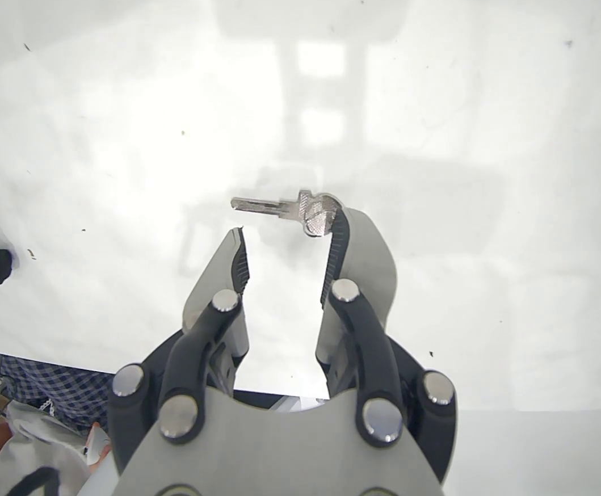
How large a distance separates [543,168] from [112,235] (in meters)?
0.253

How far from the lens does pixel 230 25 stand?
9.8 cm

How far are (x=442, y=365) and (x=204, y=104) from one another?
257 mm

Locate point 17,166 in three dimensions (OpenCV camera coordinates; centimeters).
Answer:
(-18.1, -5.1, 15.3)

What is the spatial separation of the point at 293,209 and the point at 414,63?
0.278 feet

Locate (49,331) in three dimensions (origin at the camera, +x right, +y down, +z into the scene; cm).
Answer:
(-30.0, 10.1, 30.1)

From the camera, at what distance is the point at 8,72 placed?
11.6 centimetres

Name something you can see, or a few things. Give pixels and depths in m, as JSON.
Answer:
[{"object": "key", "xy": [299, 209], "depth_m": 0.145}]

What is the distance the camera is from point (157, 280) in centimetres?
20.9

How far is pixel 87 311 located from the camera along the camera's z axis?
10.03 inches

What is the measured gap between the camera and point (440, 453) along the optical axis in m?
0.061

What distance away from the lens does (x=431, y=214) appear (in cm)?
14.1

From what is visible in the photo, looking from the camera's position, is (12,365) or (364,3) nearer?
(364,3)

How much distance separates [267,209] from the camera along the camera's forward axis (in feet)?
0.478

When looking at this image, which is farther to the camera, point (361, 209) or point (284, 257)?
point (284, 257)

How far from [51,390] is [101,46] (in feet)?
2.369

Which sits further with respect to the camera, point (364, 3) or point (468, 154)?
point (468, 154)

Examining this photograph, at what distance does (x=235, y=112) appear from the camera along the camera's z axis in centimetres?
12.0
